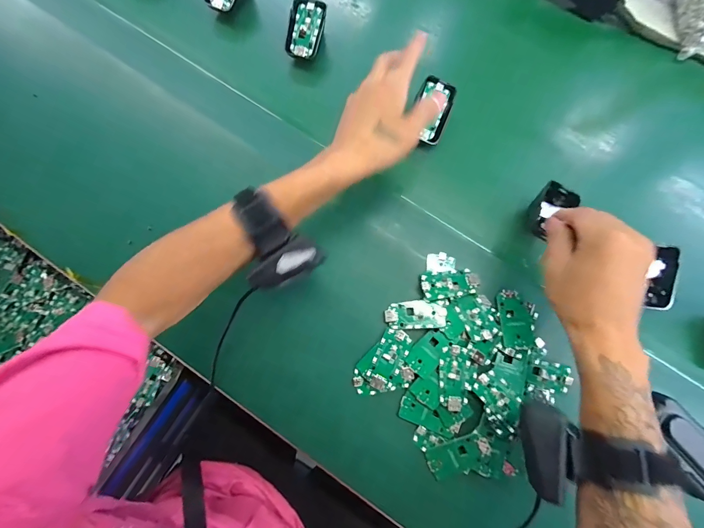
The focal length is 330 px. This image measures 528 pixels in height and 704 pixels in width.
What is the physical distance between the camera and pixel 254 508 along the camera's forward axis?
0.44 meters

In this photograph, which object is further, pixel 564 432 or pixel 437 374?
pixel 437 374

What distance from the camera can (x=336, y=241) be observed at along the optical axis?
1.415 feet

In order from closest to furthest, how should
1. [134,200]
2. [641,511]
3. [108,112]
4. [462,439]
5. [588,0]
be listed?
[641,511] → [462,439] → [588,0] → [108,112] → [134,200]

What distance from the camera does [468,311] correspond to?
0.36 meters

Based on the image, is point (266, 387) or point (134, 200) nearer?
point (266, 387)

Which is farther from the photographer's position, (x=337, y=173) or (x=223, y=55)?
(x=223, y=55)

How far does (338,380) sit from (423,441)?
127 millimetres

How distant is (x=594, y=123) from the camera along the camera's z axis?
1.921 ft

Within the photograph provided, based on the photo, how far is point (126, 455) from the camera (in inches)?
16.03

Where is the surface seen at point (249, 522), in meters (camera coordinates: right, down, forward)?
(-0.129, 0.325, 0.415)

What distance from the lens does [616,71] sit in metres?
0.53

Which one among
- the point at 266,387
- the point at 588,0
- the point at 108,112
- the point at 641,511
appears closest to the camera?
the point at 641,511

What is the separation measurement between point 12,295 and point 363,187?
1.788ft

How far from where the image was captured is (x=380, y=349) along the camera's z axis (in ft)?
1.17

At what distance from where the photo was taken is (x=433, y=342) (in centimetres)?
35.5

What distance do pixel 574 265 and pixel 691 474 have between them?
25.9 centimetres

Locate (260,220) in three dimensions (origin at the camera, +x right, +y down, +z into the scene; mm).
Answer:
(-78, -37, 282)

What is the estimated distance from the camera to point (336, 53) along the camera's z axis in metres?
0.49

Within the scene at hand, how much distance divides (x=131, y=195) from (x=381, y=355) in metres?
0.63

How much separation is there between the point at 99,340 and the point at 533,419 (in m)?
0.34

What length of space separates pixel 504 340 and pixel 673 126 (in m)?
0.51

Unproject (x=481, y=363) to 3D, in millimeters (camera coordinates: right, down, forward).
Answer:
(136, 104, 346)
